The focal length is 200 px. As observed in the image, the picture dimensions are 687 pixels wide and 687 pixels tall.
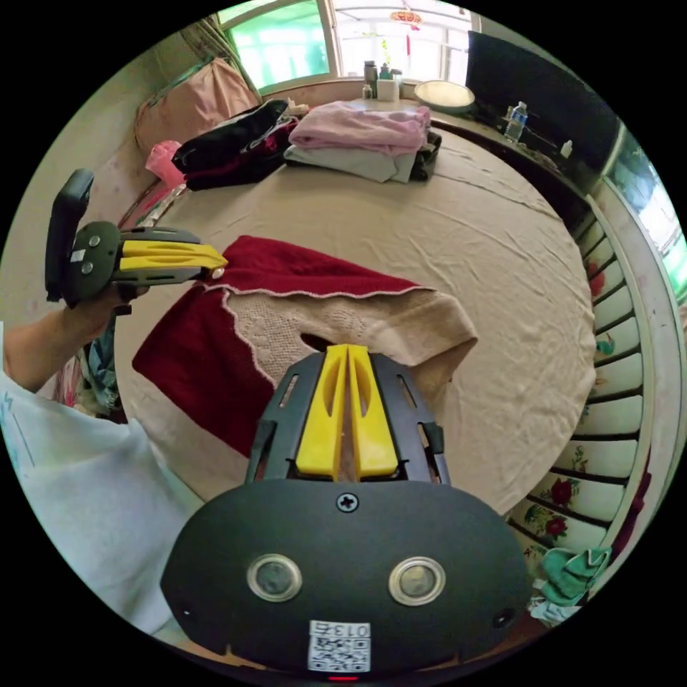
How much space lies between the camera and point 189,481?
0.735 ft

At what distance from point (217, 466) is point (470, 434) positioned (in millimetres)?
360

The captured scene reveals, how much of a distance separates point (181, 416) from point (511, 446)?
51.1 cm

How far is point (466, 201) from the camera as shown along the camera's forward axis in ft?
1.064

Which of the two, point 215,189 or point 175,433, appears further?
point 215,189

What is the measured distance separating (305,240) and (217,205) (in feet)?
1.168

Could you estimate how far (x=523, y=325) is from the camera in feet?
0.806

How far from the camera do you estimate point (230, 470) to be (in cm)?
22.8

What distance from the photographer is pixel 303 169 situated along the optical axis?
0.394 metres

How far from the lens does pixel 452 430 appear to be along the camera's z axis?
0.724 ft

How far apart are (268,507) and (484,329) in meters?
0.315

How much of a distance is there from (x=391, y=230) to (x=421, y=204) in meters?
0.113

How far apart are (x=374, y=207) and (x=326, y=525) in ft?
1.426

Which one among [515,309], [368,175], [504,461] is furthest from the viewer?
[368,175]

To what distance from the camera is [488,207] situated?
318mm

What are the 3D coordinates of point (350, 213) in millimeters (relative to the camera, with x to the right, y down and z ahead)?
(10, -254, 329)

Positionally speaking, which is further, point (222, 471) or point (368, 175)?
point (368, 175)

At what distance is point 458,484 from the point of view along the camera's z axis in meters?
0.200

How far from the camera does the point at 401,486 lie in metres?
0.048

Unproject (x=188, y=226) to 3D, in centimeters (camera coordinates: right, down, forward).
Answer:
(-44.2, -34.2, 39.7)

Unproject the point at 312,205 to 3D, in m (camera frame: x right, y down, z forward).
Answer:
(-0.067, -0.292, 0.346)

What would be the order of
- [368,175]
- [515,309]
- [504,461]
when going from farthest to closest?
1. [368,175]
2. [515,309]
3. [504,461]
